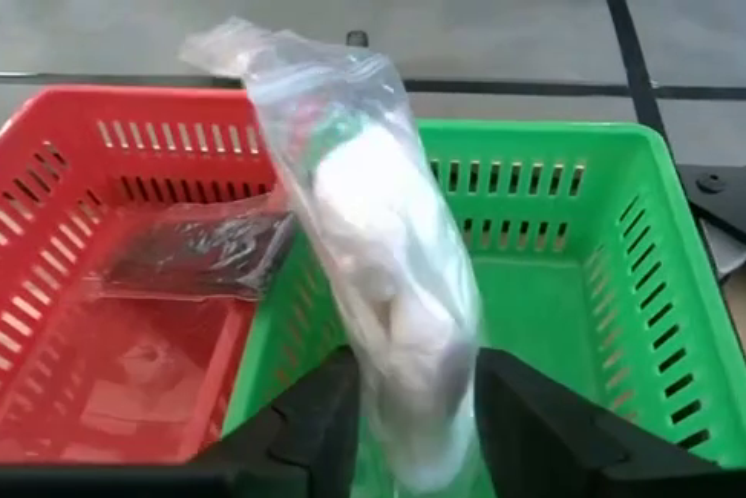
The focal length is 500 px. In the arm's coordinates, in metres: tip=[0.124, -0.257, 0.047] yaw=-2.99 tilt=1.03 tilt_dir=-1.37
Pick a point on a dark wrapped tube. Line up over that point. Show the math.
Dark wrapped tube: pixel (192, 244)
Going straight down, the gripper lands at: (416, 362)
Error right in the image ≈ -0.064 m
Error up in the image ≈ 0.046 m
Image right, in the arm's axes = (cos(yaw), sin(yaw)) = (cos(-2.99), sin(-2.99)) = (-0.989, -0.151)
Image up, in the arm's axes = (-sin(yaw), cos(yaw)) = (0.151, -0.989)
Move = error right · image right + error up · image up = -0.064 · (-0.989, -0.151) + 0.046 · (0.151, -0.989) = (0.070, -0.036) m
Goal = tip + move = (0.124, -0.257) + (0.070, -0.036) = (0.194, -0.293) m
Distance to move = √(0.070² + (-0.036)²) = 0.079 m
Lined up to begin with (within 0.02 m)? 0.079 ≥ 0.02, so no
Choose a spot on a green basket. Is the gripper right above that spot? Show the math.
Green basket: pixel (599, 262)
Going straight down, the gripper lands at: (416, 362)
Error right in the image ≈ 0.069 m
Error up in the image ≈ 0.061 m
Image right, in the arm's axes = (cos(yaw), sin(yaw)) = (cos(-2.99), sin(-2.99)) = (-0.989, -0.151)
Image up, in the arm's axes = (-sin(yaw), cos(yaw)) = (0.151, -0.989)
Move = error right · image right + error up · image up = 0.069 · (-0.989, -0.151) + 0.061 · (0.151, -0.989) = (-0.059, -0.071) m
Goal = tip + move = (0.124, -0.257) + (-0.059, -0.071) = (0.065, -0.328) m
Distance to move = √((-0.059)² + (-0.071)²) = 0.092 m
Lined up (within 0.02 m)? 0.092 ≥ 0.02, so no
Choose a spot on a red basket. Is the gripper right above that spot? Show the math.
Red basket: pixel (17, 291)
Going straight down, the gripper lands at: (416, 362)
Error right in the image ≈ -0.141 m
Error up in the image ≈ 0.054 m
Image right, in the arm's axes = (cos(yaw), sin(yaw)) = (cos(-2.99), sin(-2.99)) = (-0.989, -0.151)
Image up, in the arm's axes = (-sin(yaw), cos(yaw)) = (0.151, -0.989)
Move = error right · image right + error up · image up = -0.141 · (-0.989, -0.151) + 0.054 · (0.151, -0.989) = (0.148, -0.032) m
Goal = tip + move = (0.124, -0.257) + (0.148, -0.032) = (0.272, -0.289) m
Distance to move = √(0.148² + (-0.032)²) = 0.151 m
Lined up (within 0.02 m)? 0.151 ≥ 0.02, so no
